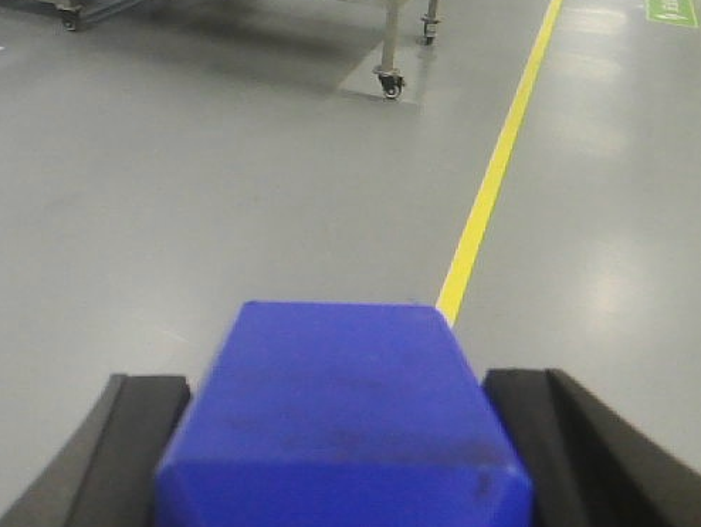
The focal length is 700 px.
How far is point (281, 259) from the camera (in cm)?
182.4
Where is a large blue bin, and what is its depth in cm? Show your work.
Pixel: (341, 458)
Opposite edges: (168, 447), (511, 447)
Size in the image = 511 - 168 = 343 px
Actual size ~ 4.2 cm
Depth = focal length * actual size / size in the image = 700 * 4.2 / 343 = 8.6 cm
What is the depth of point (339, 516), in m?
0.076
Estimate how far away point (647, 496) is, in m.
0.080
